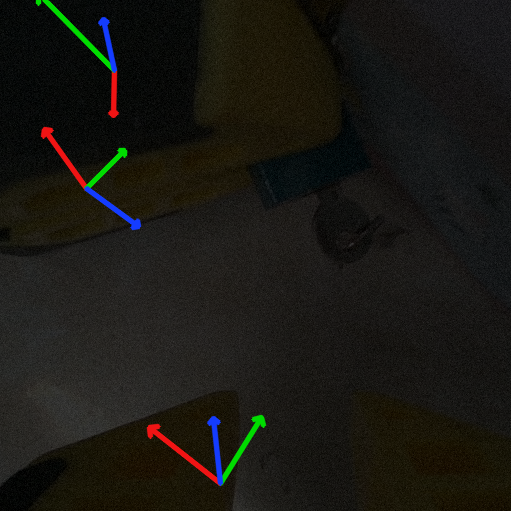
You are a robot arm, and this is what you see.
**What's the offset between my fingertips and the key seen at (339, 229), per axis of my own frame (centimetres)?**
right 0.9, then up 3.6, then forward 1.5

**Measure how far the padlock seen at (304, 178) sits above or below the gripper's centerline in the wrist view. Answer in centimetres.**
up 4.7

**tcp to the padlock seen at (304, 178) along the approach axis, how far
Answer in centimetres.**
1.3

